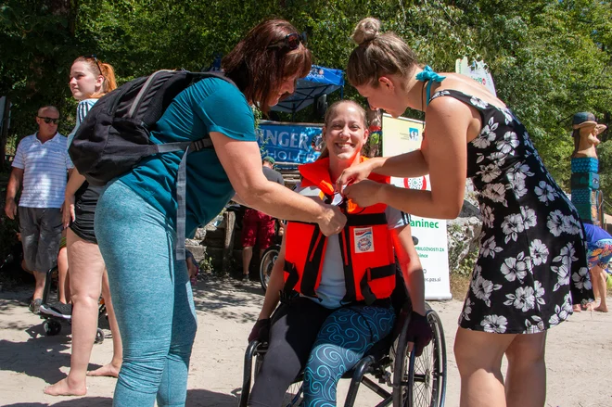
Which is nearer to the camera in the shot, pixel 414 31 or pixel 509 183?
pixel 509 183

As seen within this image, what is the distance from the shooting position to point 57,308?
4.36 metres

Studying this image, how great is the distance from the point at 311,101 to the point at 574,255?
1300 centimetres

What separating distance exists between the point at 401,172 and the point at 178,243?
3.43ft

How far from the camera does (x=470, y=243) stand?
806 cm

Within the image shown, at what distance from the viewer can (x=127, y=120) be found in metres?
1.95

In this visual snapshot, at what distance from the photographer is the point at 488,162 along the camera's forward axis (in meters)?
2.10

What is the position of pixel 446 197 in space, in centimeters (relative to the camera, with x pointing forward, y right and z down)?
(204, 50, -2)

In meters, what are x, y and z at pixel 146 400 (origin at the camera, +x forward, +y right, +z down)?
(1.99, -0.55, 0.68)

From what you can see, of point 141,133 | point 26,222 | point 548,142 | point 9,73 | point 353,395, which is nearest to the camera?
point 141,133

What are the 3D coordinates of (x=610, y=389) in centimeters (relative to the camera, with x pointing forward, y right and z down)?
(392, 207, 127)

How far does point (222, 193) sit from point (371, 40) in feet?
2.75

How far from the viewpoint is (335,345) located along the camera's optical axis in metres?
2.41

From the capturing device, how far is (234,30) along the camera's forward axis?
13031mm

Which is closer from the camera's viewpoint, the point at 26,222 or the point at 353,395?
the point at 353,395

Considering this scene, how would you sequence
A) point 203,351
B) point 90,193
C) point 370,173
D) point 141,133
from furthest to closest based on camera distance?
point 203,351 > point 90,193 > point 370,173 > point 141,133

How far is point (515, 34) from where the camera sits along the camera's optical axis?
16.6 metres

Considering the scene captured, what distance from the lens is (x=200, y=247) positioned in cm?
785

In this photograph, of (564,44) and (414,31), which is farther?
(564,44)

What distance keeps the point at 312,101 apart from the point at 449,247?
798 centimetres

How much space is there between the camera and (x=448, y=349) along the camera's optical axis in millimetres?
4805

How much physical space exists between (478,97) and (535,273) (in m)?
0.67

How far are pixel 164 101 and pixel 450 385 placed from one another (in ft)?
9.14
